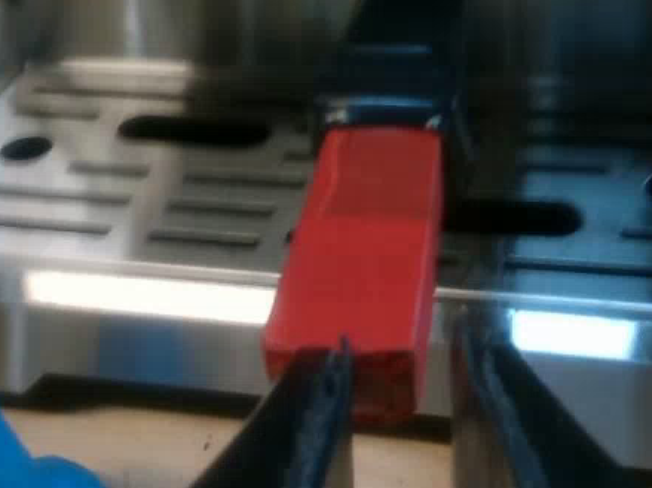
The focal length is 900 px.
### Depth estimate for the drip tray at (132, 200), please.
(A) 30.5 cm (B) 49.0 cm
A

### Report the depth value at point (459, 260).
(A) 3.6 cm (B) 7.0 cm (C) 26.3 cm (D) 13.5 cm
C

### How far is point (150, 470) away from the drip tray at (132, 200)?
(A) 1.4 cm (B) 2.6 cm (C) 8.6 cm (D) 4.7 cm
C

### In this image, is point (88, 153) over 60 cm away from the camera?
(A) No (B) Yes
A

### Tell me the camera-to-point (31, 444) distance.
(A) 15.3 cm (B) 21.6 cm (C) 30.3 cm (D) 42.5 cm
C

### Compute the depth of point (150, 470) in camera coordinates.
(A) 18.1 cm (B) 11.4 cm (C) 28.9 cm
C

